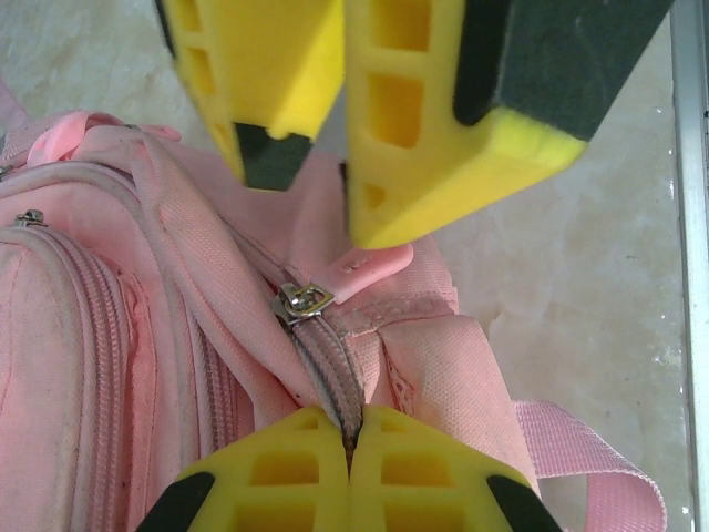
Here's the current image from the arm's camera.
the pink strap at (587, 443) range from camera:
0.130 m
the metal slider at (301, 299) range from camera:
0.093 m
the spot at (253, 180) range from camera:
0.105 m
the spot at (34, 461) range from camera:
0.109 m
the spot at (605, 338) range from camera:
0.201 m
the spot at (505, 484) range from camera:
0.061 m
